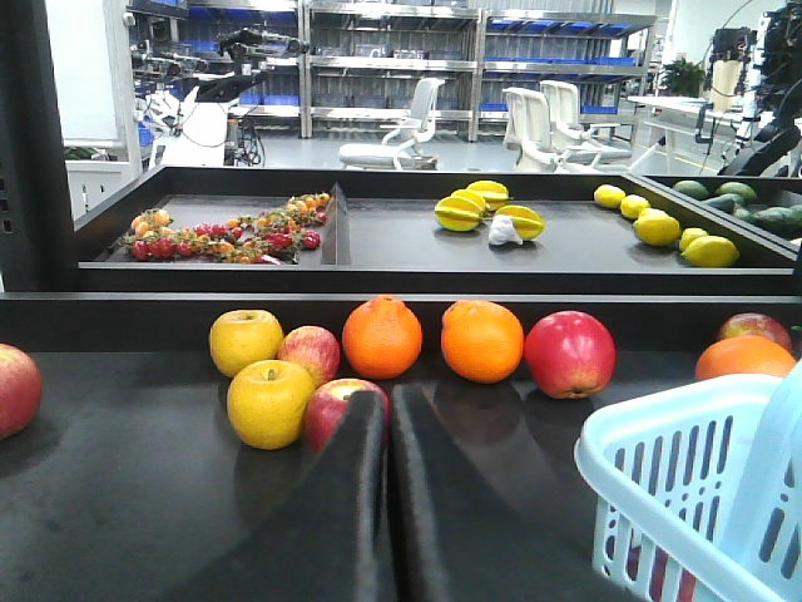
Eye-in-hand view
### Turning the camera which way, left or right, would fail to move the round dark-red apple toward the centre of the frame?
left

### Looking at a transparency of this image from its reverse side, is the round dark-red apple to the left or right?
left

